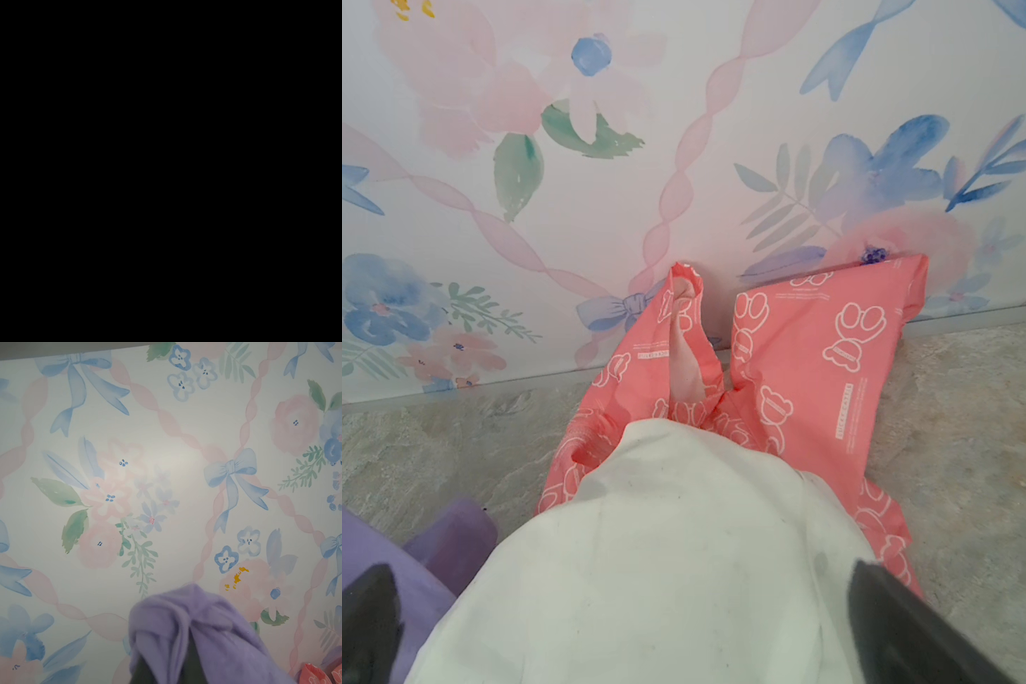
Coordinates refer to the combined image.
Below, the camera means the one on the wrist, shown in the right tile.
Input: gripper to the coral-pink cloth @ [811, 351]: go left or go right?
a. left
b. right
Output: b.
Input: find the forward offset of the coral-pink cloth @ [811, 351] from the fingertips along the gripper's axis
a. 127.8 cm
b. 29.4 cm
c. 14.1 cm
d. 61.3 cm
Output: b.
